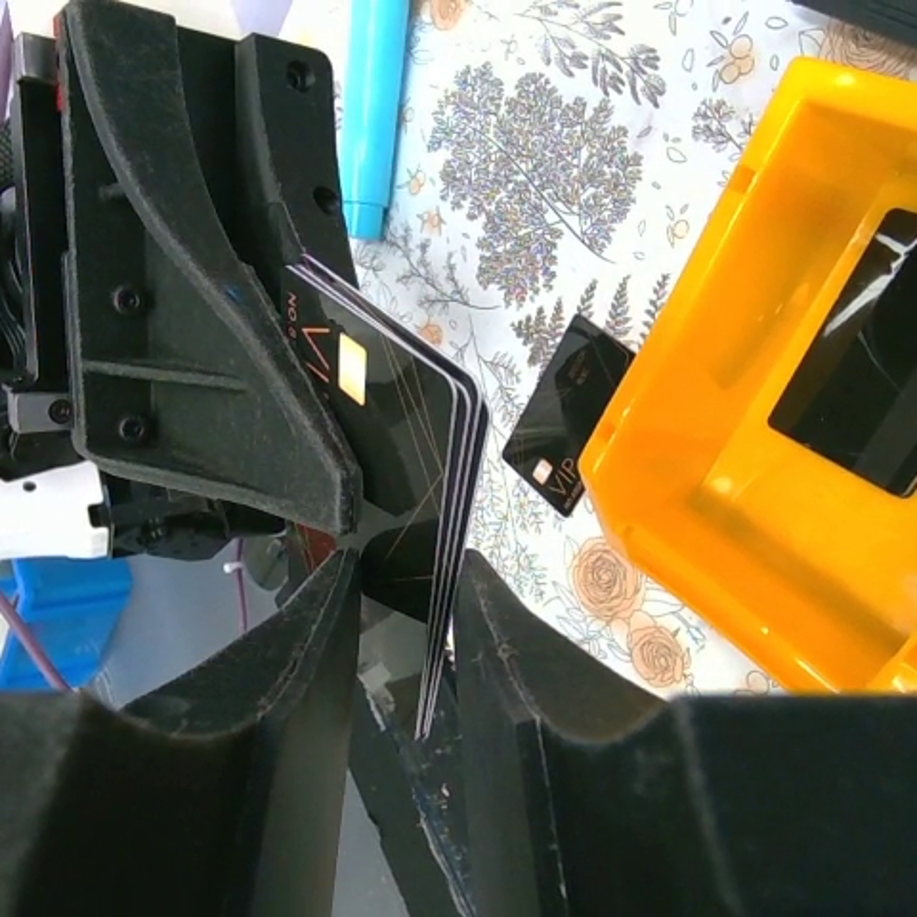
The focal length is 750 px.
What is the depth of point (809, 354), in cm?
27.6
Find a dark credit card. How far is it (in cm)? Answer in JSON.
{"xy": [579, 381], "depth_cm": 36.0}
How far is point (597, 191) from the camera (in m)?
0.351
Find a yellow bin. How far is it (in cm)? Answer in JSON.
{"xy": [805, 453], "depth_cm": 28.0}
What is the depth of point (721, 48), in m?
0.304
